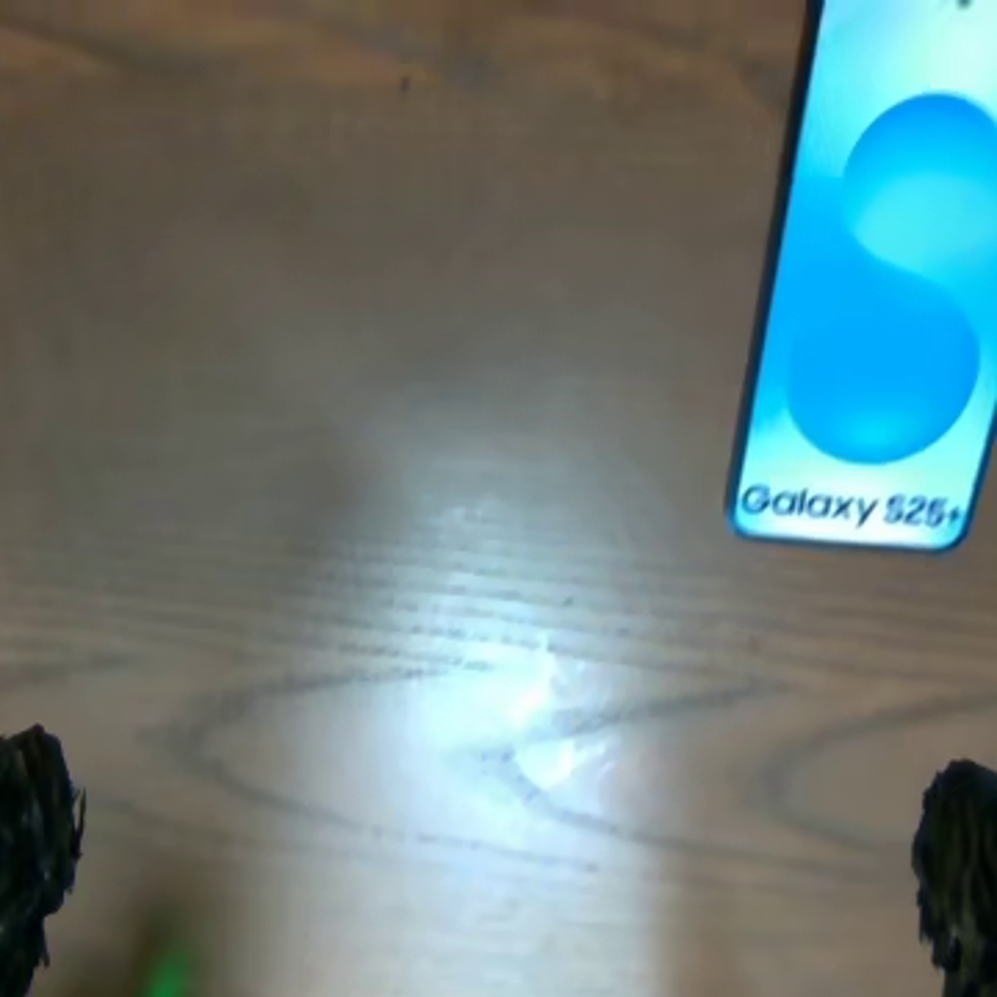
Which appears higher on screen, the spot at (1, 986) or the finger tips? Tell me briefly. The finger tips are higher in the photo.
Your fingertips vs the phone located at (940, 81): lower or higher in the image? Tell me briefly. In the image, the fingertips appear lower than the phone located at (940, 81).
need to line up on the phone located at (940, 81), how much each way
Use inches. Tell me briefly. Roughly 4.6 in to the right and 2.7 in up.
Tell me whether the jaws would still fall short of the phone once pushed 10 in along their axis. No
